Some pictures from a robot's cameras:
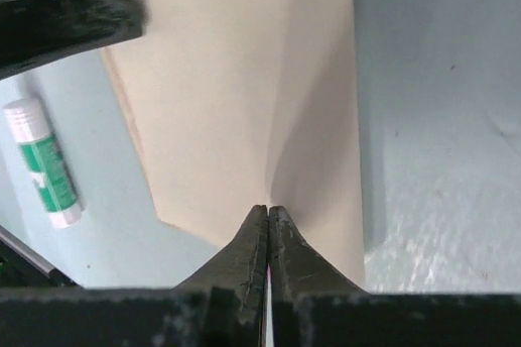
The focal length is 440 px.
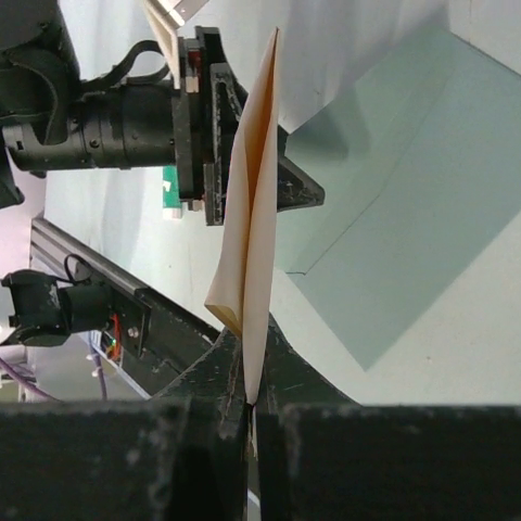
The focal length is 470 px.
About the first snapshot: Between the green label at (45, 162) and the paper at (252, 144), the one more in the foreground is the paper.
